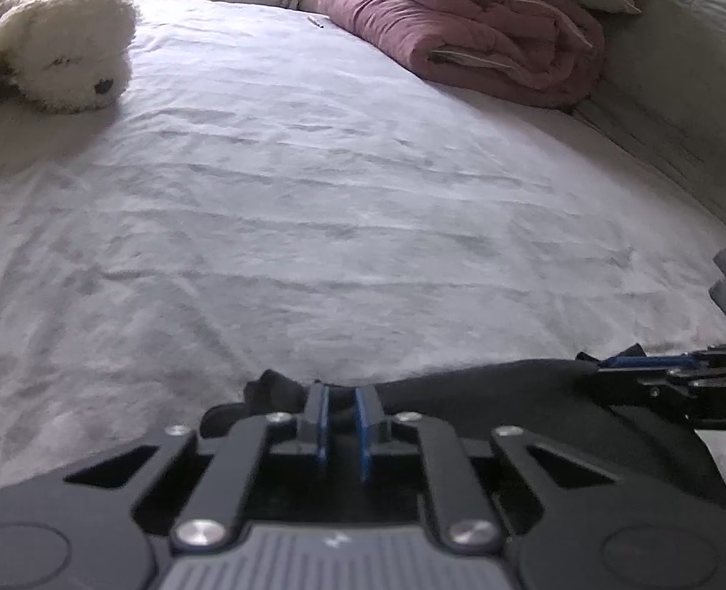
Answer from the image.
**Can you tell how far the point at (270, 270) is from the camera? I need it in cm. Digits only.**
24.2

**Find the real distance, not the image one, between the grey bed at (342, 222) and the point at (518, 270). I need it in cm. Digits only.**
13.2

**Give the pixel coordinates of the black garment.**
(498, 390)

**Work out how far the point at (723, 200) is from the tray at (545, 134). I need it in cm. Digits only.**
no tray in view

